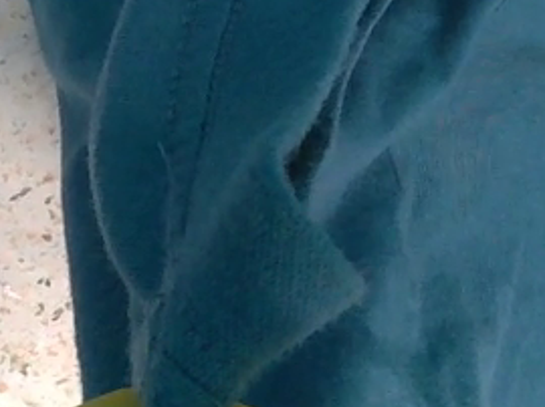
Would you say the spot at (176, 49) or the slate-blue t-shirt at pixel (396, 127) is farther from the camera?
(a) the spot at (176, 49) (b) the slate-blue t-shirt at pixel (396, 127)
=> b
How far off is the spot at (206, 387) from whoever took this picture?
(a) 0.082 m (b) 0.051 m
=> a
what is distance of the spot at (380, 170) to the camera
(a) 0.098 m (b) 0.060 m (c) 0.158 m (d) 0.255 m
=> d
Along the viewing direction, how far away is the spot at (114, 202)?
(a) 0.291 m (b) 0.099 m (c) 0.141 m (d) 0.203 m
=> b
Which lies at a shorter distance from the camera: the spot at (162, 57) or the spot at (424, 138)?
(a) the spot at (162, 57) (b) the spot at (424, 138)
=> a
